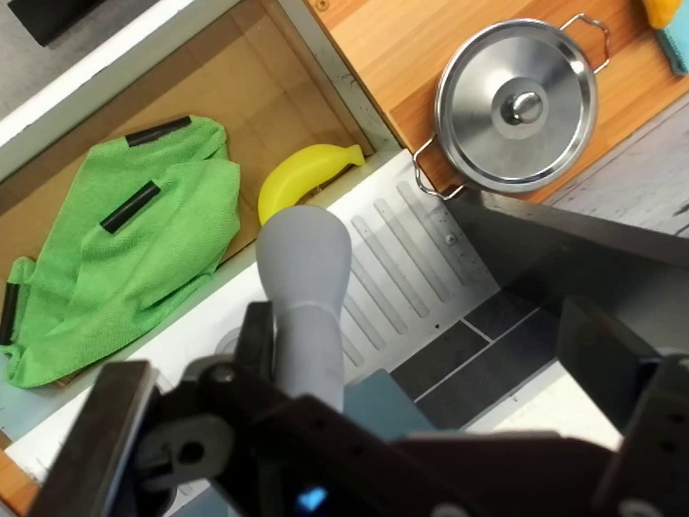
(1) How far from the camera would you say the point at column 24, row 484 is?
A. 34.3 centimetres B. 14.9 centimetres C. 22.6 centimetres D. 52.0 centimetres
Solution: A
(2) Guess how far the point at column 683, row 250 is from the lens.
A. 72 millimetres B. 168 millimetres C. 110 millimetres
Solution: B
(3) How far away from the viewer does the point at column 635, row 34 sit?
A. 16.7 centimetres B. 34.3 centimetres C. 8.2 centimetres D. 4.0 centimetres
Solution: B
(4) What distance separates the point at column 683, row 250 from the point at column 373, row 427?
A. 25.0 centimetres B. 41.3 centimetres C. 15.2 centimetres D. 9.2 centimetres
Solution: C
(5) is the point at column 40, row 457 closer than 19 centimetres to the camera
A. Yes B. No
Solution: B
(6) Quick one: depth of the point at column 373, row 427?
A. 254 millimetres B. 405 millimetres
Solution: A
